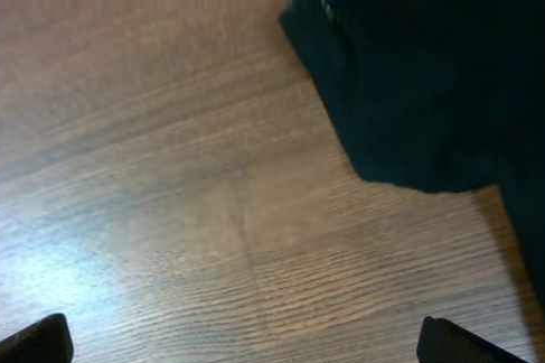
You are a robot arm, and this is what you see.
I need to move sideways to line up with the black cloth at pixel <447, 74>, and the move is 103 millimetres right.
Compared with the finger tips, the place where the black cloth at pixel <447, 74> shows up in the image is higher.
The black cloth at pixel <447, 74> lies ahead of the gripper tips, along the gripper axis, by 132 millimetres.
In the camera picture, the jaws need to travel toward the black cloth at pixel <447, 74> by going up.
